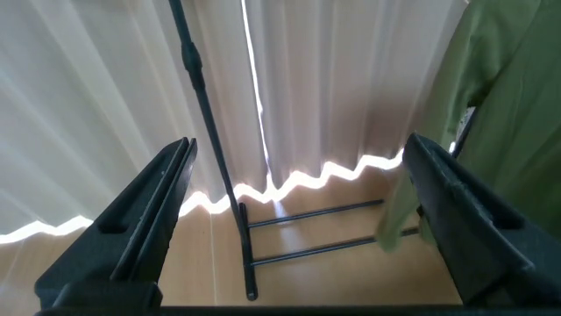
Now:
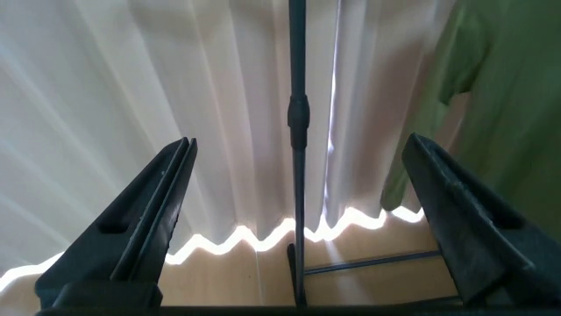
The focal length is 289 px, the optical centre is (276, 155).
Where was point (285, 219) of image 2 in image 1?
[237, 185]
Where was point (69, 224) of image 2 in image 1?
[33, 191]
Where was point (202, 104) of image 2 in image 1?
[139, 70]
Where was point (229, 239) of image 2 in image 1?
[186, 203]
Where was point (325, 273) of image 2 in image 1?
[269, 225]
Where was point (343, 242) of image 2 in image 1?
[289, 202]
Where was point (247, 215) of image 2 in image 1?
[201, 181]
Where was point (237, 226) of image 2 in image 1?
[194, 192]
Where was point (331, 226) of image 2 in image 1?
[278, 188]
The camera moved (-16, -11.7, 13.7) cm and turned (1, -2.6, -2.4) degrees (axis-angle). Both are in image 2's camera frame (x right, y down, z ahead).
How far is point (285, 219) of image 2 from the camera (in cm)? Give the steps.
In image 1: (237, 185)
Lens distortion: small
Corrected for the turn = (237, 185) rotated by (-1, 2.6, 2.4) degrees = (249, 189)
Disparity in x = 249 - 285 = -36 px
Pixels from centre = 249 - 276 = -27 px
Depth = (focal length * move right - pixels from centre * move ahead) / disparity = (289 * (-16) - (-27) * 13.7) / (-36) = (-4624 - (-369.9)) / (-36) = -4254.1 / (-36) = 118.2 cm
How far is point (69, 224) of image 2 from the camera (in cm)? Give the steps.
In image 1: (33, 191)
Lens distortion: small
Corrected for the turn = (33, 191) rotated by (-1, 2.6, 2.4) degrees = (53, 185)
Disparity in y = 185 - 224 = -39 px
Pixels from centre = 185 - 155 = 30 px
Depth = (focal length * move down - pixels from centre * move ahead) / disparity = (289 * (-11.7) - 30 * 13.7) / (-39) = (-3381.3 - 411) / (-39) = -3792.3 / (-39) = 97.2 cm
